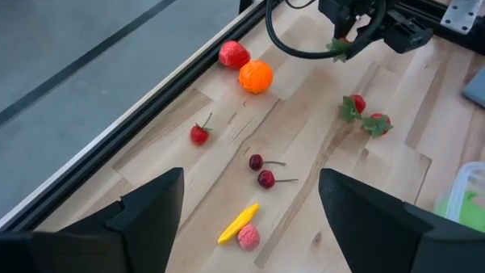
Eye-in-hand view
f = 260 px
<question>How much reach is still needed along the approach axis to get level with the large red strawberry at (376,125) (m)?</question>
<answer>0.257 metres</answer>
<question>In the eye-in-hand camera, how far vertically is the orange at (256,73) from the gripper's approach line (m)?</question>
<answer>0.005 metres up</answer>
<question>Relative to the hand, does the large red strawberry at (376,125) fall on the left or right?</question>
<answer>Right</answer>
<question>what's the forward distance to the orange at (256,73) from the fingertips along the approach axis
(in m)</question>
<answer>0.308 metres</answer>
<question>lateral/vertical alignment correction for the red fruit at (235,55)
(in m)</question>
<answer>0.001 metres to the left, 0.031 metres up</answer>
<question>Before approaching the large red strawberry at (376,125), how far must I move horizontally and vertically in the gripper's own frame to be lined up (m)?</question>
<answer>0.200 metres to the right, 0.060 metres down</answer>
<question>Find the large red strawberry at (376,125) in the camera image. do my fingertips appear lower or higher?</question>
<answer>Lower</answer>
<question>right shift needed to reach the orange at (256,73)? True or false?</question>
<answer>True</answer>
